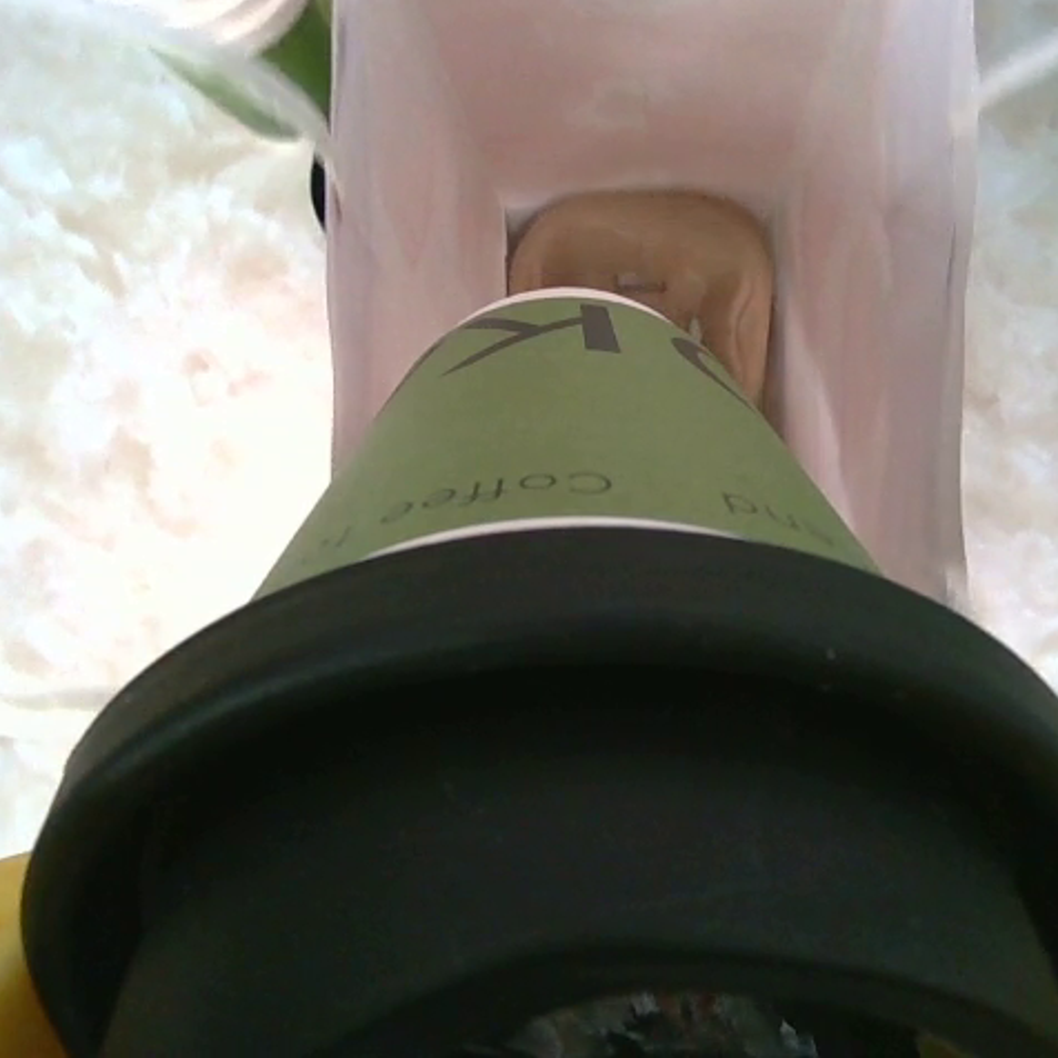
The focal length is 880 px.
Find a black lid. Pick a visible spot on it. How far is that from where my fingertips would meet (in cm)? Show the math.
Where the fingertips would meet: at (588, 864), depth ≈ 9.3 cm
Black lid: at (461, 790), depth ≈ 5.0 cm
Forward = object depth − fingertip depth = 5.0 − 9.3 = -4.3 cm
Right of the fingertips ≈ -0.8 cm
Down from the fingertips ≈ -2.1 cm
Distance = √(forward² + right² + down²) = √((-4.3)² + (-0.8)² + (-2.1)²) = 4.9 cm
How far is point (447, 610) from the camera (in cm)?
5.2
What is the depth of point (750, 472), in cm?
7.9
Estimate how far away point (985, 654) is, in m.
0.06
